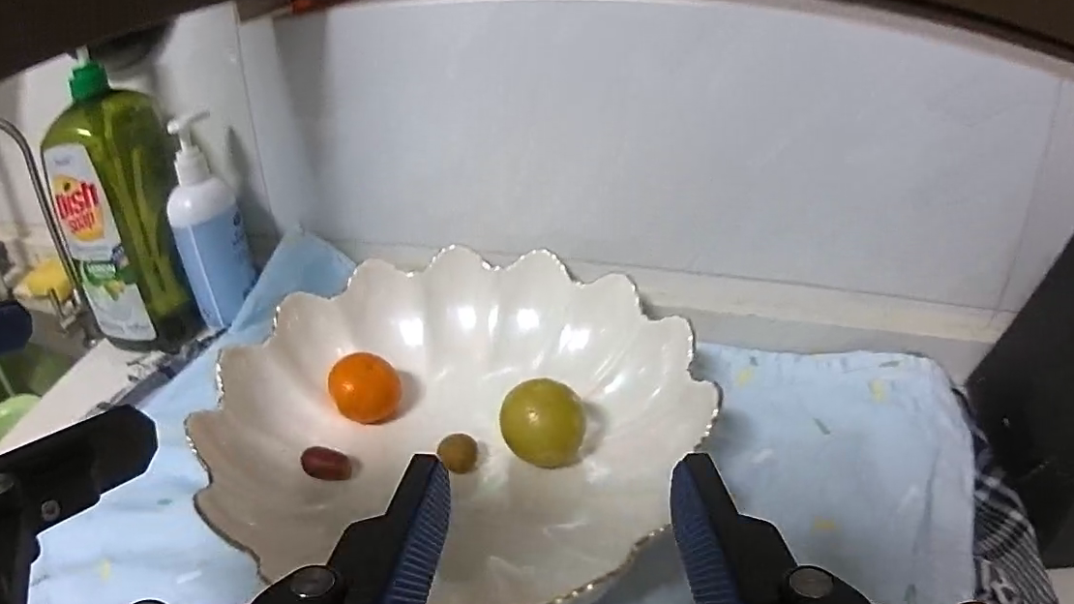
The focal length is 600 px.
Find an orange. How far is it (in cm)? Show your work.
Position in the image: (366, 385)
Endpoints: (349, 354), (382, 421)
Size in the image = sqrt((382 - 349)**2 + (421 - 354)**2) = 75 px
Actual size ~ 4.5 cm
Distance = focal length * actual size / size in the image = 600 * 4.5 / 75 = 36.0 cm
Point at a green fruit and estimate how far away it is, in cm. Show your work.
Position in the image: (538, 420)
Endpoints: (542, 378), (542, 467)
Size in the image = 467 - 378 = 89 px
Actual size ~ 4.8 cm
Distance = focal length * actual size / size in the image = 600 * 4.8 / 89 = 32.4 cm
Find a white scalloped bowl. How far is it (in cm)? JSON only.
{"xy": [538, 543], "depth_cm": 28.4}
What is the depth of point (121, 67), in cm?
39.7
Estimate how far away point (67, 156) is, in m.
0.33
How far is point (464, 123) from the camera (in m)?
0.38
